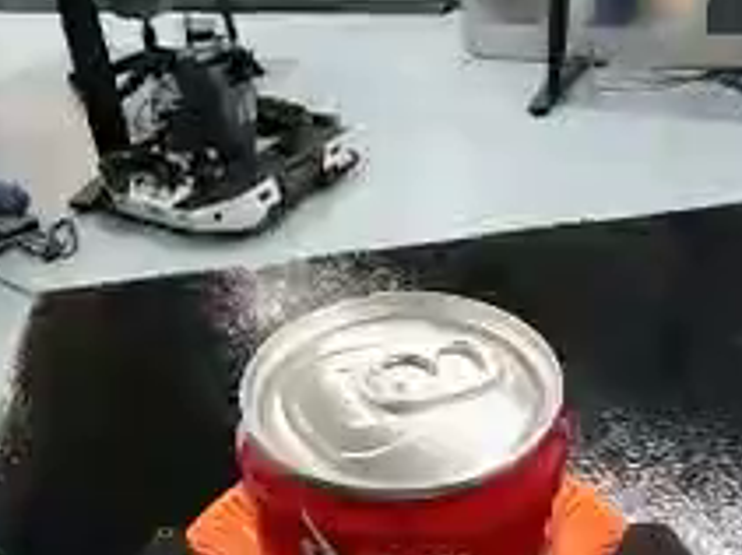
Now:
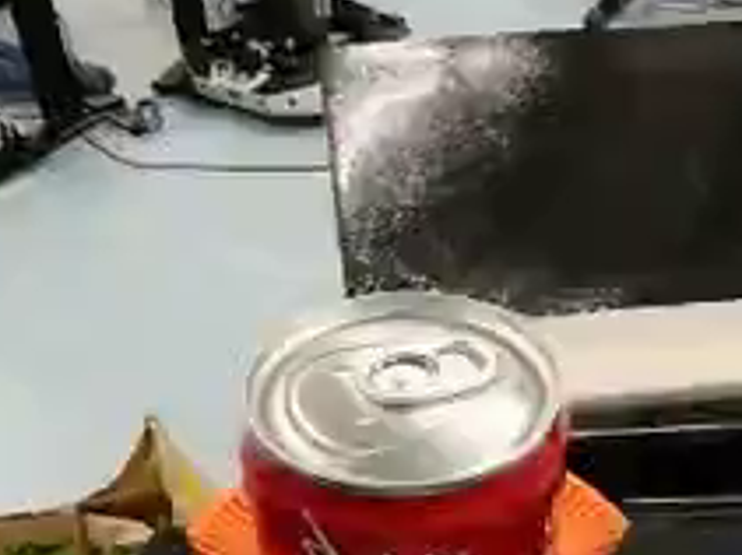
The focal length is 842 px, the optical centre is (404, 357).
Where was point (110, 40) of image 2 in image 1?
[27, 157]
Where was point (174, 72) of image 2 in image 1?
[90, 189]
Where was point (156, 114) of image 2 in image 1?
[73, 235]
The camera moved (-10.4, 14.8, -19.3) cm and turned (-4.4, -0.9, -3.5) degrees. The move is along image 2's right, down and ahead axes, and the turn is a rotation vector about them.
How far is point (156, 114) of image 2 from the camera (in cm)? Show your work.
In image 1: (73, 235)
Lens distortion: small
Corrected for the turn = (73, 235) rotated by (4.4, 0.9, 3.5) degrees = (93, 149)
Shift in x = 93 - 156 = -63 px
Pixels from centre = 93 - 404 = -311 px
Depth = (focal length * move right - pixels from centre * move ahead) / shift = (842 * (-10.4) - (-311) * (-19.3)) / (-63) = (-8756.8 - 6002.3) / (-63) = -14759.1 / (-63) = 234.3 cm
